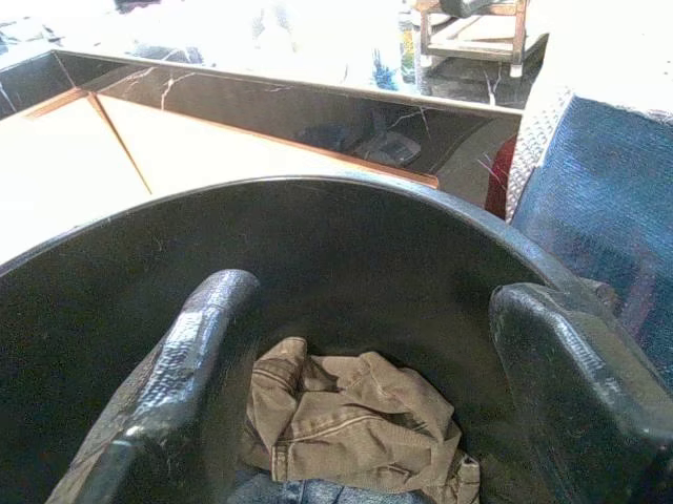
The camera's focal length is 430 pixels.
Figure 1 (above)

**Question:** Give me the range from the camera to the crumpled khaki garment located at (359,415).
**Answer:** It's roughly 0.266 m from the lens.

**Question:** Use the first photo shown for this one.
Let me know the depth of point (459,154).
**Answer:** About 0.447 m.

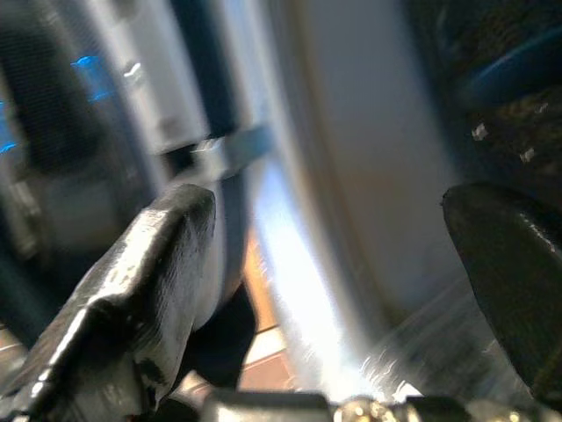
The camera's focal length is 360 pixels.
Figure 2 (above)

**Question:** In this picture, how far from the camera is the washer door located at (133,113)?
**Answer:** About 0.170 m from the camera.

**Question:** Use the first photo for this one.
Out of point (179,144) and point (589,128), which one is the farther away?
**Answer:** I'd go with point (179,144).

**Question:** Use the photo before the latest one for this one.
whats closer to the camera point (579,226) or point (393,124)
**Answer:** It looks like point (579,226) is nearer.

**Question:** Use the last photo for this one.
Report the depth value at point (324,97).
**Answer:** Roughly 0.163 m from the viewpoint.

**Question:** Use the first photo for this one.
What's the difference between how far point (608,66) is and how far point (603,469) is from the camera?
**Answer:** It's 0.173 m deeper.

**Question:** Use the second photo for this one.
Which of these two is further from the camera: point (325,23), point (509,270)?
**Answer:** The farther one is point (325,23).

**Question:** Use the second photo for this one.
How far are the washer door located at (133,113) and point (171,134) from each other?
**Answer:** About 0.023 m apart.

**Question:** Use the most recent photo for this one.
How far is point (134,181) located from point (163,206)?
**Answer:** 0.131 m or so.

